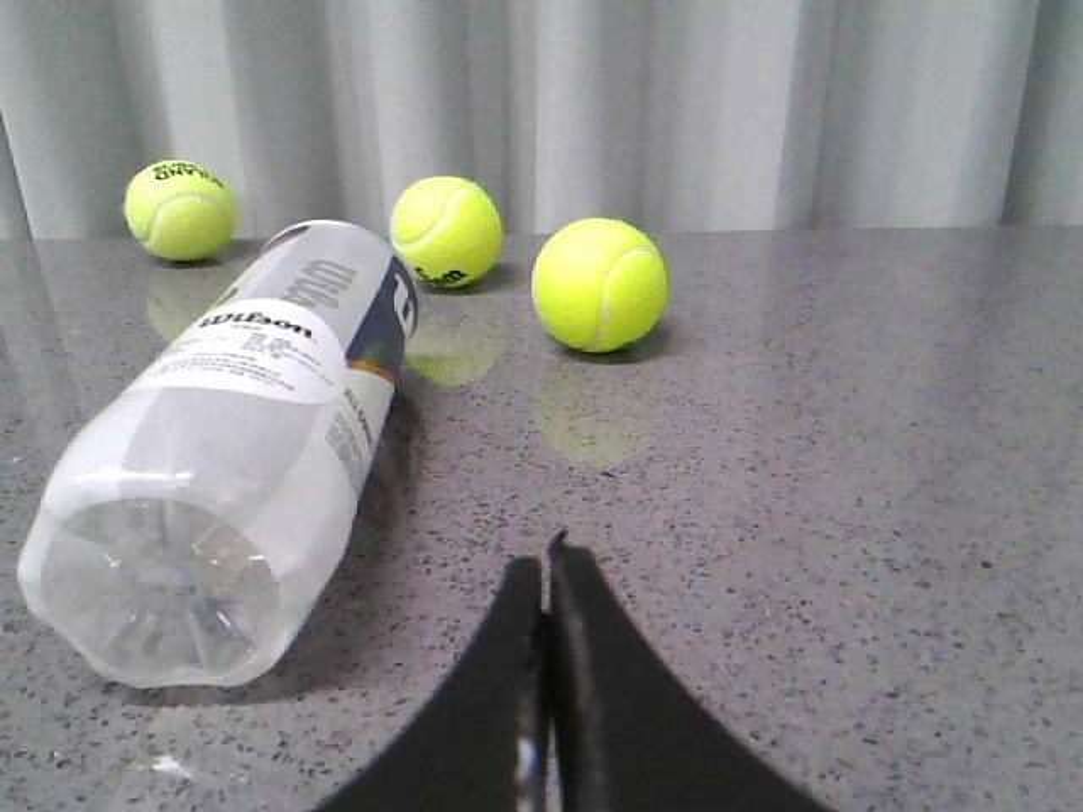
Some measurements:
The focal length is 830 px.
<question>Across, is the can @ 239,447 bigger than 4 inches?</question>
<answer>No.</answer>
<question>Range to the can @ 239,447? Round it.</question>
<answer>0.21 metres.</answer>
